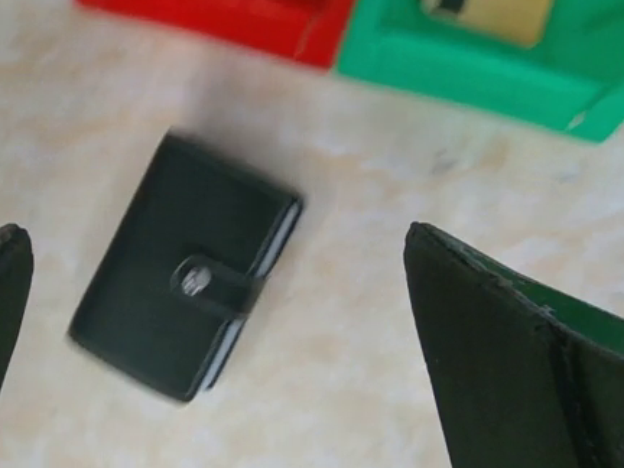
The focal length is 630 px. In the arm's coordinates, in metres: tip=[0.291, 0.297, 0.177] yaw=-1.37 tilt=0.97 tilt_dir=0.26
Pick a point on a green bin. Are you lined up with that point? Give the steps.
Green bin: at (572, 84)
Going straight down, the gripper lands at: (245, 226)
Gap right in the image ≈ 0.133 m
Gap up in the image ≈ 0.059 m
Image right, in the arm's axes = (cos(yaw), sin(yaw)) = (cos(-1.37), sin(-1.37)) = (0.199, -0.980)
Image up, in the arm's axes = (-sin(yaw), cos(yaw)) = (0.980, 0.199)
Move = gap right × image right + gap up × image up = 0.133 × (0.199, -0.980) + 0.059 × (0.980, 0.199) = (0.084, -0.119) m
Target = tip + move = (0.291, 0.297) + (0.084, -0.119) = (0.375, 0.178) m
Distance to move = √(0.084² + (-0.119)²) = 0.146 m
Lined up (within 0.02 m)? 0.146 ≥ 0.02, so no
